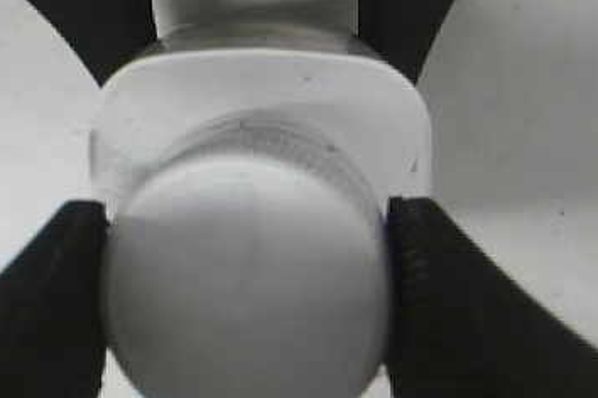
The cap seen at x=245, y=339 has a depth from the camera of 0.097m.
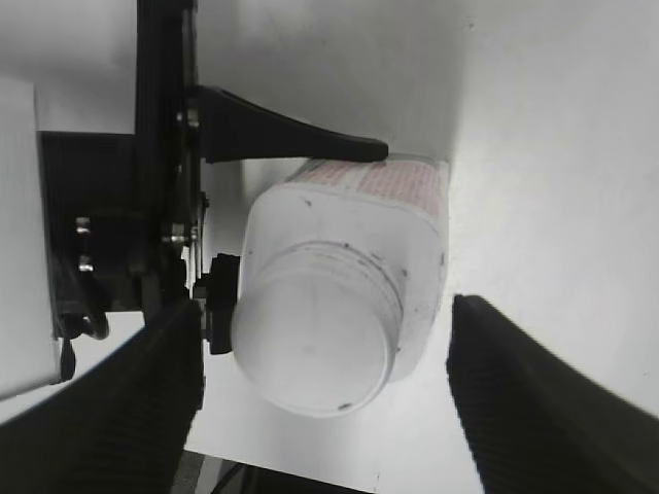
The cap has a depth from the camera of 0.106m.
